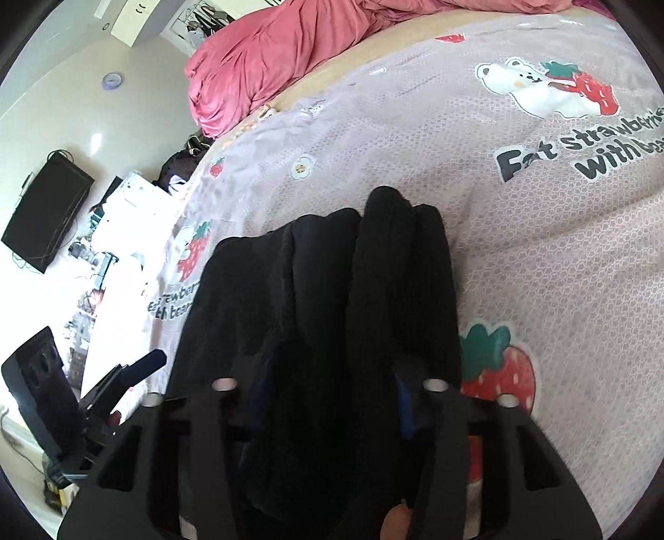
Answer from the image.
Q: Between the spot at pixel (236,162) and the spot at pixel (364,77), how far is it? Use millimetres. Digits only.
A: 301
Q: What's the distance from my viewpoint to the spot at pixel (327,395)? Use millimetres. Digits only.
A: 104
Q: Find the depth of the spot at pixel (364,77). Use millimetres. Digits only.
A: 334
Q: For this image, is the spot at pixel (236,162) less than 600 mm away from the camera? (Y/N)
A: Y
